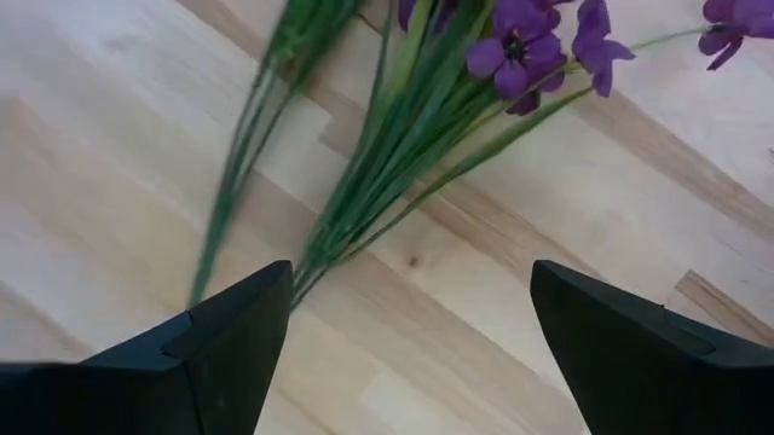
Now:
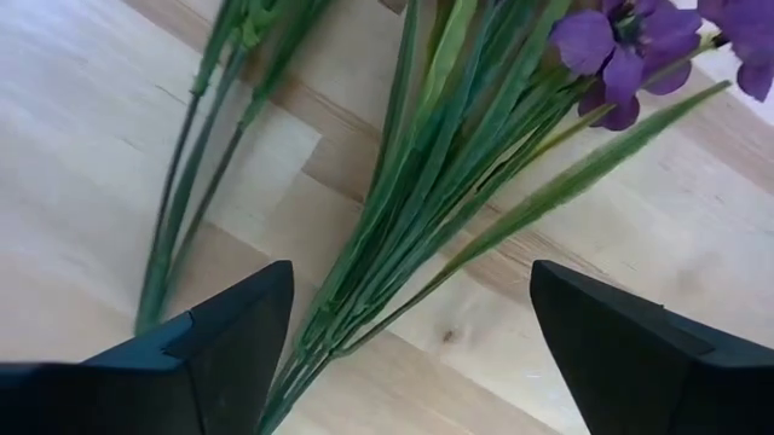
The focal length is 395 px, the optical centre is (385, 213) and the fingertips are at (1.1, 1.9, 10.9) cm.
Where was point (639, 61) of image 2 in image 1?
[523, 69]
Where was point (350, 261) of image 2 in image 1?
[341, 194]
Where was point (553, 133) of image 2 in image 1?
[481, 114]
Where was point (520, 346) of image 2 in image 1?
[465, 273]
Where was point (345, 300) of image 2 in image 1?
[338, 220]
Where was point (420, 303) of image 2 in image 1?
[390, 230]
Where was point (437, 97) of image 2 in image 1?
[401, 90]
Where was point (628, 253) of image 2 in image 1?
[546, 208]
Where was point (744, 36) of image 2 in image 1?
[587, 56]
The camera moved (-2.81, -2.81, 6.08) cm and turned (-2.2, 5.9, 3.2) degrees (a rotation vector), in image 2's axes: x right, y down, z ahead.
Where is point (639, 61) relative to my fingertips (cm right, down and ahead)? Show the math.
In image 1: (523, 69)
Lens distortion: small
Without the rotation = (523, 69) rotated by (2.2, -5.9, -3.2) degrees = (472, 50)
Shift in x = 472 − 639 = -167 px
Pixels from centre = 472 − 385 = 87 px
Depth = (focal length × move right − pixels from centre × move ahead) / shift = (395 × (-2.81) − 87 × 6.08) / (-167) = (-1109.95 − 528.96) / (-167) = -1638.91 / (-167) = 9.8 cm
Right of the camera = (x − centre x) × depth / focal length = (639 − 385) × 9.8 / 395 = 6.3 cm
Down from the camera = (y − centre y) × depth / focal length = (61 − 213) × 9.8 / 395 = -3.8 cm
Offset = (right, down, depth) − fingertips = (6.3, -3.8, 9.8) − (1.1, 1.9, 10.9) = (5.2, -5.7, -1.1) cm
Would closing now pinch that exact spot? no
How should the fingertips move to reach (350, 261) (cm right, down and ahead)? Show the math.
In image 1: (341, 194)
Lens distortion: small
Without the rotation = (341, 194) rotated by (2.2, -5.9, -3.2) degrees = (298, 182)
Shift in y = 182 − 261 = -79 px
Pixels from centre = 182 − 213 = -31 px
Depth = (focal length × move down − pixels from centre × move ahead) / shift = (395 × (-2.81) − (-31) × 6.08) / (-79) = (-1109.95 − (-188.48)) / (-79) = -921.47 / (-79) = 11.7 cm
Right of the camera = (x − centre x) × depth / focal length = (350 − 385) × 11.7 / 395 = -1.0 cm
Down from the camera = (y − centre y) × depth / focal length = (261 − 213) × 11.7 / 395 = 1.4 cm
Offset = (right, down, depth) − fingertips = (-1.0, 1.4, 11.7) − (1.1, 1.9, 10.9) = (-2.1, -0.5, 0.8) cm
Would closing now pinch that exact spot? maybe
